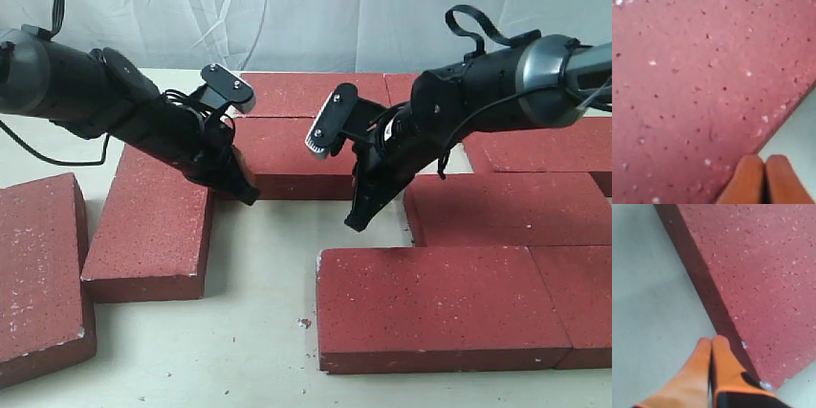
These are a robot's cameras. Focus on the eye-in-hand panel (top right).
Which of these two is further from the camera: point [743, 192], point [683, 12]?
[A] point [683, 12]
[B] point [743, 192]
[A] point [683, 12]

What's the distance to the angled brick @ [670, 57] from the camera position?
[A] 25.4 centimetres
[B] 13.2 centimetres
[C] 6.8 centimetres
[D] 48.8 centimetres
[B] 13.2 centimetres

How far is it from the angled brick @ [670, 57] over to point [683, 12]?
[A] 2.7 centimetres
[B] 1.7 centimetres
[B] 1.7 centimetres

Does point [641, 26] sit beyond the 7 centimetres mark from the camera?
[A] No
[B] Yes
[B] Yes

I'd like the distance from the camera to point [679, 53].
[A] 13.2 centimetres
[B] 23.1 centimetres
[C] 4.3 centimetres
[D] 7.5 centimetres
[A] 13.2 centimetres

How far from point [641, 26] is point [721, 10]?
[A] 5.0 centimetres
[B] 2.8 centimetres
[B] 2.8 centimetres

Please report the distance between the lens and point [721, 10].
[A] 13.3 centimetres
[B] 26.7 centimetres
[A] 13.3 centimetres

